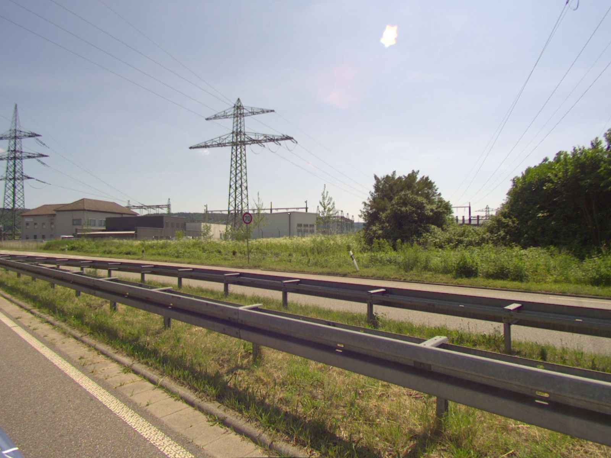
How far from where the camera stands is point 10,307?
306 inches

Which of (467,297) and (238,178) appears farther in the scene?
(238,178)

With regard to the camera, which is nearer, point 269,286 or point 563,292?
point 269,286

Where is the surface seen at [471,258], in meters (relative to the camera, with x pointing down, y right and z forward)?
(1.17, 6.82, 16.25)

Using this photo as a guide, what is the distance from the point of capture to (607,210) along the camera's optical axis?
66.3 feet

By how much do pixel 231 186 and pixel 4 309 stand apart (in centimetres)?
5366

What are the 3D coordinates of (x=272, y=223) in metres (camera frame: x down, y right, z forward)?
(-0.58, -3.54, 40.50)

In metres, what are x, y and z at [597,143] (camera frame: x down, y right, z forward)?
(-3.94, 13.69, 18.86)

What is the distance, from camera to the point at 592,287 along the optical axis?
12.7 meters

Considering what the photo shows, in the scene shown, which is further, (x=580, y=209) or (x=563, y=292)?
(x=580, y=209)

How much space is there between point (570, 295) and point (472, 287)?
2.85 meters

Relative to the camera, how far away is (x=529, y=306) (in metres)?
9.90

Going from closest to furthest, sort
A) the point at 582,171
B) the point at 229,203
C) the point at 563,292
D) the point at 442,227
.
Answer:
the point at 563,292, the point at 582,171, the point at 442,227, the point at 229,203

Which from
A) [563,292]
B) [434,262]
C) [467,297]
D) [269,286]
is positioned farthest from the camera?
[434,262]

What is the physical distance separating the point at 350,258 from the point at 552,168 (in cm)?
1271

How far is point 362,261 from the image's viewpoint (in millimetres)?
20966

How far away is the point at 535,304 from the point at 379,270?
28.2ft

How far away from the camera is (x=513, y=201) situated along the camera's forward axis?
75.2ft

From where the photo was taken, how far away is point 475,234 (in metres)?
22.4

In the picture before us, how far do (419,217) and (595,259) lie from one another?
11190mm

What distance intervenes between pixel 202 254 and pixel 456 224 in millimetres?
19141

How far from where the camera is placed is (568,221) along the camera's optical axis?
79.1ft

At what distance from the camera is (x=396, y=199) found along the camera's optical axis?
26.5m
